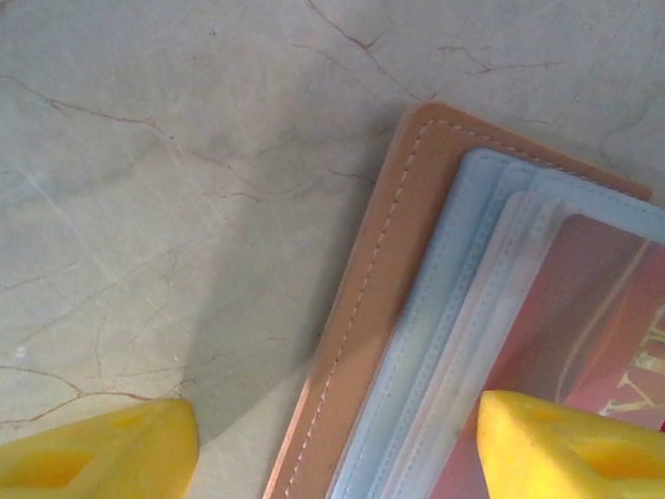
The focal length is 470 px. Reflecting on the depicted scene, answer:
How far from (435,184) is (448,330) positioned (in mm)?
28

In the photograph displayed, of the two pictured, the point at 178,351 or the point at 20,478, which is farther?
the point at 178,351

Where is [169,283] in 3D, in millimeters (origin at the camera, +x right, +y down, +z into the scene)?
(-29, 6, 83)

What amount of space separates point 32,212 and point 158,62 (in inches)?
1.24

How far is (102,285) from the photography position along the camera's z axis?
80mm

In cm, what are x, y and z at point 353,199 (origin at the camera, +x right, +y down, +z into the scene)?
(0.4, -0.9, 8.8)

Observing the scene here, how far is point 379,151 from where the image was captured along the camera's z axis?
0.09m

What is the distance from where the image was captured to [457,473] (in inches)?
3.83

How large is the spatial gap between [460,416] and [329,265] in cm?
4.0

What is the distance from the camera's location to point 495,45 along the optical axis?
8.7 cm

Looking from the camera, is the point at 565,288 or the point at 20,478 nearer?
the point at 20,478

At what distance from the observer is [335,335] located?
90 mm

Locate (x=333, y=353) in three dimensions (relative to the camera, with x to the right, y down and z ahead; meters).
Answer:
(0.000, 0.020, 0.091)

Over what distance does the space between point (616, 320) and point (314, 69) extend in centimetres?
7.9

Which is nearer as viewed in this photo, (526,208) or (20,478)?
(20,478)

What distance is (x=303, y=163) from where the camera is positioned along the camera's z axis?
0.08 metres

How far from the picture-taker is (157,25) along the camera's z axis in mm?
71

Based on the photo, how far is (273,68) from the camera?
78mm

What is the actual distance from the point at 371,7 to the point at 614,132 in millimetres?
60

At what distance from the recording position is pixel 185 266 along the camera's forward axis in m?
0.08
